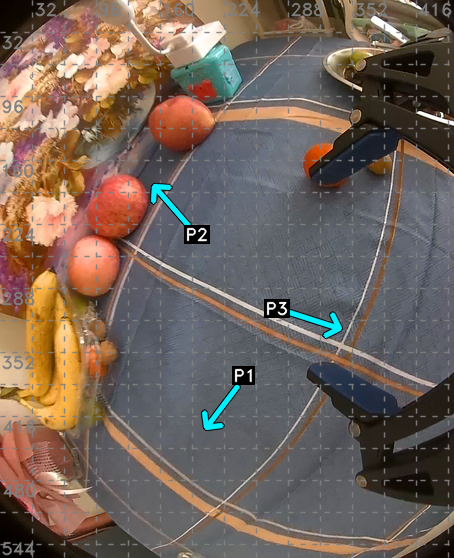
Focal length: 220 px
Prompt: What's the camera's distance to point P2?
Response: 235 millimetres

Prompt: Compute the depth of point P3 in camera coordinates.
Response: 136 millimetres

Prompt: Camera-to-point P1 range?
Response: 149 millimetres

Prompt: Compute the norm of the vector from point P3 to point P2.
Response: 252 millimetres

